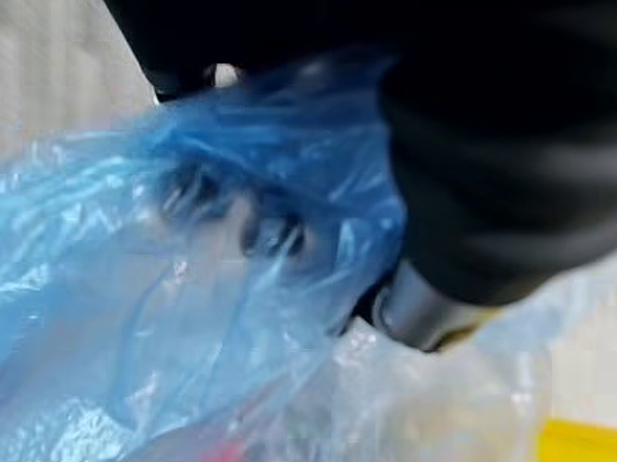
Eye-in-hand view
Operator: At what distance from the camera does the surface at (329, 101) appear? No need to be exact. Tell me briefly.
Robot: The surface at (329, 101) sits 0.09 m from the camera.
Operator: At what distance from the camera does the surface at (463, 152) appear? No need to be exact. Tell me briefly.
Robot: The surface at (463, 152) sits 0.05 m from the camera.
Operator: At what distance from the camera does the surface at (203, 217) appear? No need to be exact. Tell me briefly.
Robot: The surface at (203, 217) sits 0.14 m from the camera.
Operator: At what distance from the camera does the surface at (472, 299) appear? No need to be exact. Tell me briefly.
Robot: The surface at (472, 299) sits 0.08 m from the camera.
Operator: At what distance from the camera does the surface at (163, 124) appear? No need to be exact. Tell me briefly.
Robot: The surface at (163, 124) sits 0.12 m from the camera.
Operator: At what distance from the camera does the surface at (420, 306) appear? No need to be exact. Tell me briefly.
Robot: The surface at (420, 306) sits 0.09 m from the camera.
